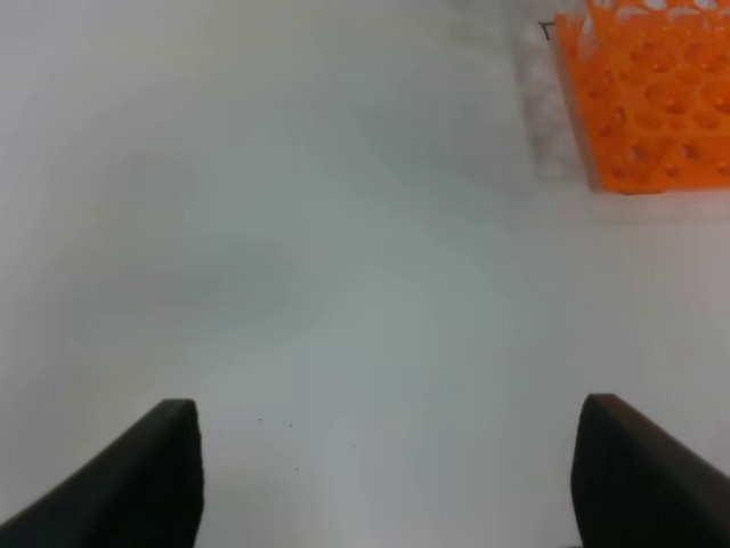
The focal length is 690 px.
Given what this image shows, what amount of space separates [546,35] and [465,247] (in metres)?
0.210

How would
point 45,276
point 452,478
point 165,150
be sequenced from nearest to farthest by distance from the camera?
point 452,478 < point 45,276 < point 165,150

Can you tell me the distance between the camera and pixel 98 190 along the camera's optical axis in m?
0.431

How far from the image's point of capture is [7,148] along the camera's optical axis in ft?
1.457

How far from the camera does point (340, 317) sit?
39.5 centimetres

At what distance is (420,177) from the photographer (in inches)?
17.81

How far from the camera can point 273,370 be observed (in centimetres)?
37.5

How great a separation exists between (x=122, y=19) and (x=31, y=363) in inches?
10.83

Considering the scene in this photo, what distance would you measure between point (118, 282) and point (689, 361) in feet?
1.074

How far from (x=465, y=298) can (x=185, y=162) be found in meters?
0.199

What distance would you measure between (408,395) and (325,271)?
91 millimetres

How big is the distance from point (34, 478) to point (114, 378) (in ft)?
0.197

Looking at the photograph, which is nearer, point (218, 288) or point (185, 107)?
point (218, 288)

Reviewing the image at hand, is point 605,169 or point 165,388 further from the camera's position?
point 605,169

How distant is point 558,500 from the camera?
1.139ft

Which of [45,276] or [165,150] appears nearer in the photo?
[45,276]

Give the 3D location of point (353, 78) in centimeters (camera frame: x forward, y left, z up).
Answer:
(49.6, 1.3, 14.3)

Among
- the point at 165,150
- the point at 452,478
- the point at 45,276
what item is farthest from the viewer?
the point at 165,150

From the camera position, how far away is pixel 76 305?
0.389 metres

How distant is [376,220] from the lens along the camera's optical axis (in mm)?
432

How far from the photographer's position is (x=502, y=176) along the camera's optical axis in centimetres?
45.7

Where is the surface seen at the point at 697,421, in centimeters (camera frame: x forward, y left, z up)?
(37.5, -17.5, -7.7)

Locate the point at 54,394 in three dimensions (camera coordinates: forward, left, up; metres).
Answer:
(0.361, 0.164, -0.060)
